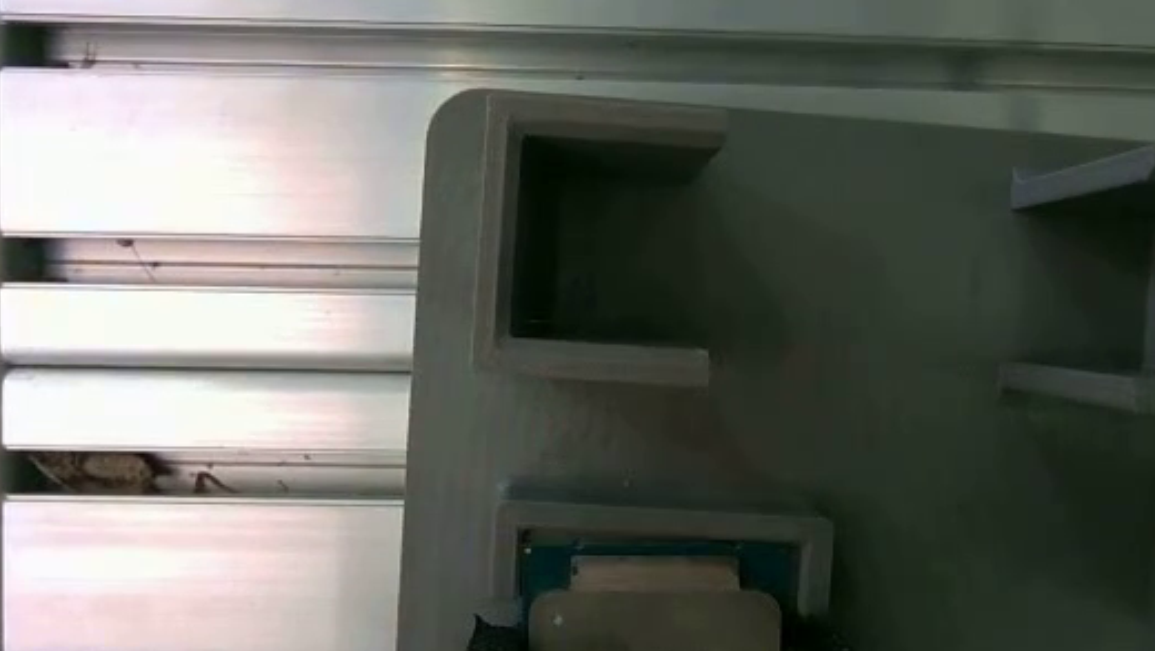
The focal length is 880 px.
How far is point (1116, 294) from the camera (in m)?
0.162
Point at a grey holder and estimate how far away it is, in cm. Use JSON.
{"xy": [585, 229], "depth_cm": 15.9}
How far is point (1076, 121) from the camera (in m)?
0.167
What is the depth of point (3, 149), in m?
0.161
